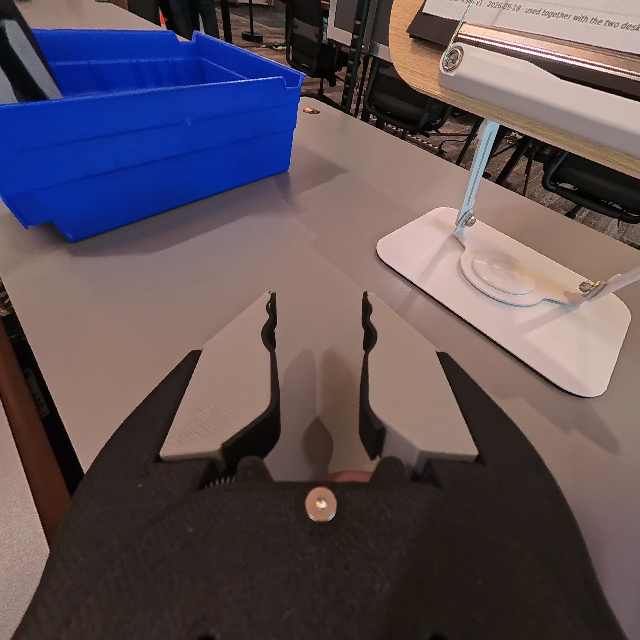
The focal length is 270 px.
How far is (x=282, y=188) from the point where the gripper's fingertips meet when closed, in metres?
0.246

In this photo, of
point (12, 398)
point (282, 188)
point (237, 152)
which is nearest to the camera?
point (12, 398)

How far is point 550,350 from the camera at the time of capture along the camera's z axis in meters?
0.225

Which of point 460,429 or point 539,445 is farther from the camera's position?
point 539,445

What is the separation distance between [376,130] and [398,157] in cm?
11.2

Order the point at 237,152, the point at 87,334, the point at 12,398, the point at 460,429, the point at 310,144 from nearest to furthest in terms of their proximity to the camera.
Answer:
1. the point at 460,429
2. the point at 12,398
3. the point at 87,334
4. the point at 237,152
5. the point at 310,144

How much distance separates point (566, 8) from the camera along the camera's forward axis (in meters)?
0.137

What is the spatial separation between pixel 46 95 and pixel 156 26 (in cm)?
100.9

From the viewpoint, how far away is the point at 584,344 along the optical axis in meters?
0.234

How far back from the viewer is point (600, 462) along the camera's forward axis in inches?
6.94

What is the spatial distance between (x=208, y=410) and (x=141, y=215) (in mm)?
277

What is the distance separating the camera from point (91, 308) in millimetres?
202

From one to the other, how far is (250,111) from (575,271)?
395 millimetres

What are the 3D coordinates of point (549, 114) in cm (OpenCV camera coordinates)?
(12.1, -10.8, 14.1)

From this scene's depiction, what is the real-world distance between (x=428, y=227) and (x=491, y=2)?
0.183 metres

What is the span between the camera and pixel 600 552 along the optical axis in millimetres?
146

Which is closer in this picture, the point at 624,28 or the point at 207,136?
the point at 624,28

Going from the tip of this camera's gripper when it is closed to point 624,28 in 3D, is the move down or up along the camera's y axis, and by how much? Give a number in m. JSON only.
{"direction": "up", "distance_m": 0.123}

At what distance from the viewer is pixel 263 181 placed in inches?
13.67

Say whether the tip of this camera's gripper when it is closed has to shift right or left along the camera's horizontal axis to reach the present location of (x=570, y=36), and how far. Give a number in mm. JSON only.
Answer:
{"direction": "right", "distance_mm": 129}

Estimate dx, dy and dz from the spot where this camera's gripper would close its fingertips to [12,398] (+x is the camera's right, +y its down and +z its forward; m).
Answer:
(-0.182, 0.061, 0.006)

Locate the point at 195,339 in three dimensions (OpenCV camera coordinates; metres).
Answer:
(-0.091, 0.015, 0.196)

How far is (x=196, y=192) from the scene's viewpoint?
29.4 centimetres

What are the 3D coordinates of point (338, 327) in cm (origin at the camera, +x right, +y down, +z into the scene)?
(1.5, 0.6, 21.9)

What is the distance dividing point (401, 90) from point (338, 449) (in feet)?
6.925

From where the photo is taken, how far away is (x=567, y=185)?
150.0 centimetres

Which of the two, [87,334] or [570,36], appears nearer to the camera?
[570,36]
